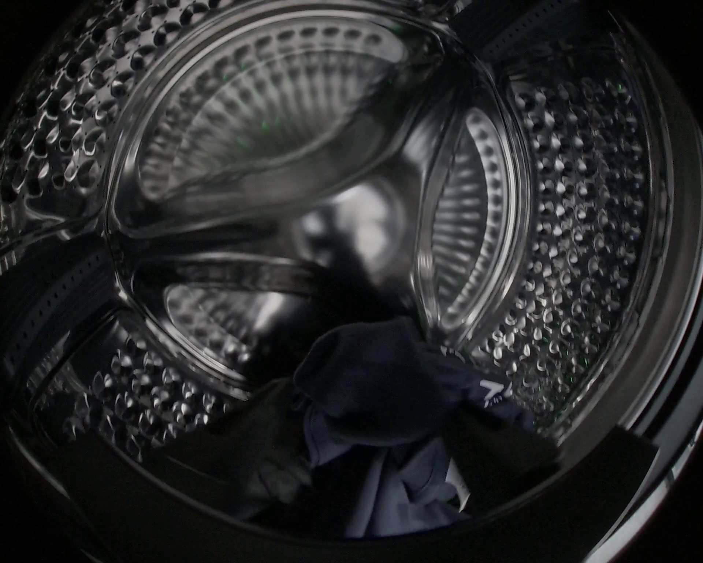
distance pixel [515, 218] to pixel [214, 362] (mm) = 454
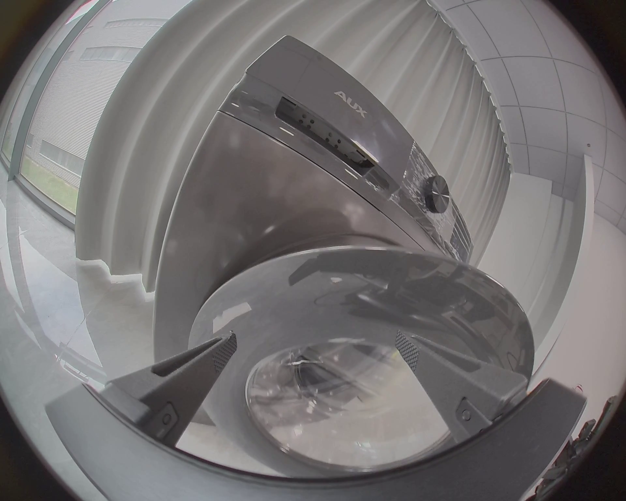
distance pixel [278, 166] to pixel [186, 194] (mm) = 96
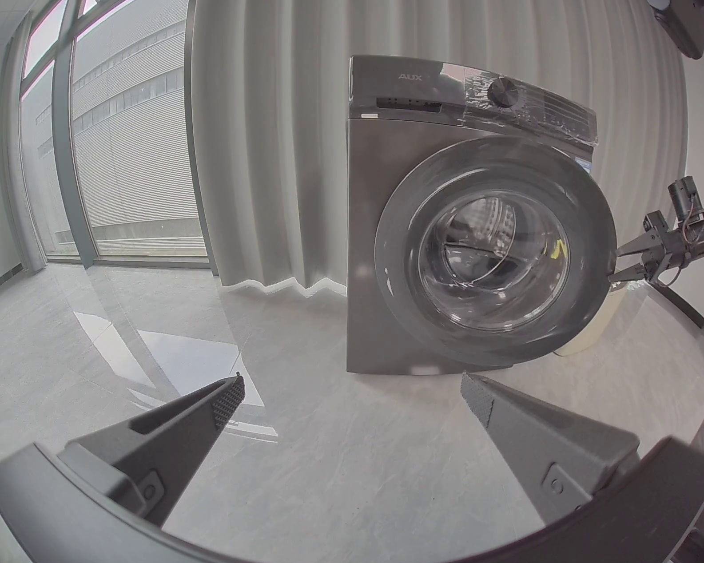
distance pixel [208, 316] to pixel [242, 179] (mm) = 629
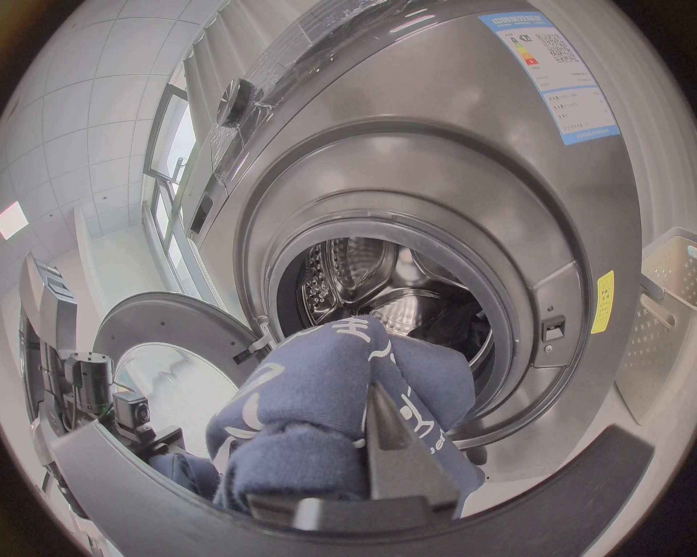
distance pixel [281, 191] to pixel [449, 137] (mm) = 157
